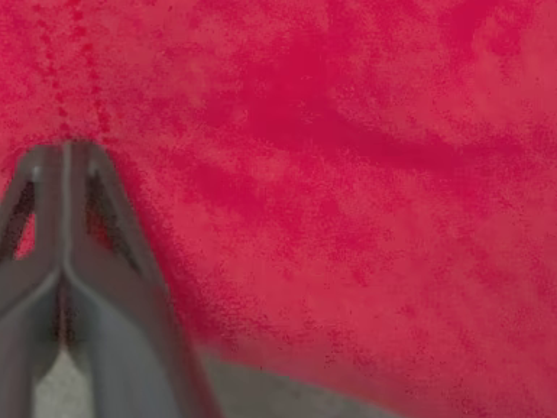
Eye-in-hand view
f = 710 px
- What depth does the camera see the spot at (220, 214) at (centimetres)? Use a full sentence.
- The spot at (220, 214) sits 10.4 cm from the camera.
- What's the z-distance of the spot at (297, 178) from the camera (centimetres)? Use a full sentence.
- Measured from the camera, the spot at (297, 178) is 10.2 cm away.
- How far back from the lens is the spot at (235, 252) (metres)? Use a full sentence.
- The spot at (235, 252) appears at a camera distance of 0.104 m.
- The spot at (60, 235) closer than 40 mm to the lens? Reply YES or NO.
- NO
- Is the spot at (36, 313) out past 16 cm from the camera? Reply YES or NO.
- NO
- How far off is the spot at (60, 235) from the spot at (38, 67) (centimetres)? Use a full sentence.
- A straight line from the spot at (38, 67) to the spot at (60, 235) would be 2.9 cm long.
